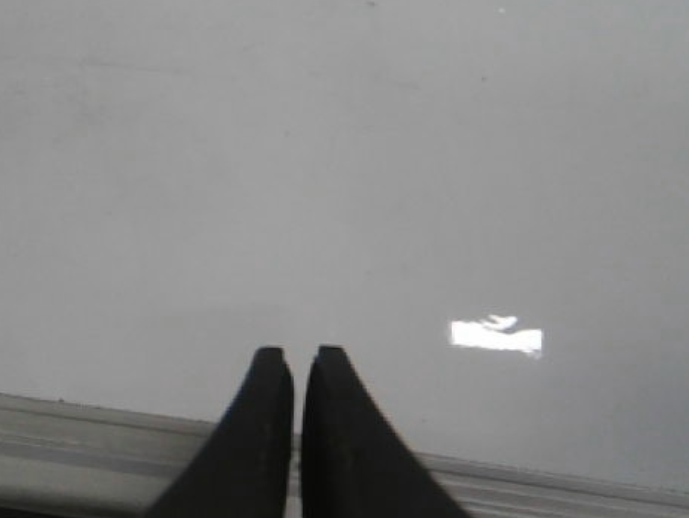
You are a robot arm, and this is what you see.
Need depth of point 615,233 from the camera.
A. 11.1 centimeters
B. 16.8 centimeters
B.
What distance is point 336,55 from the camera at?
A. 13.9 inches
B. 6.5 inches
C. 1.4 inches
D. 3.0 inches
B.
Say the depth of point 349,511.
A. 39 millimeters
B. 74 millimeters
B.
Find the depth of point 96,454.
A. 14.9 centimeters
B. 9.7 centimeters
A.
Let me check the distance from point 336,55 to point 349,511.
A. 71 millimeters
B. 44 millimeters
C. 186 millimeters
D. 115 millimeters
D.
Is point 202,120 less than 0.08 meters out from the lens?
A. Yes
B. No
B.
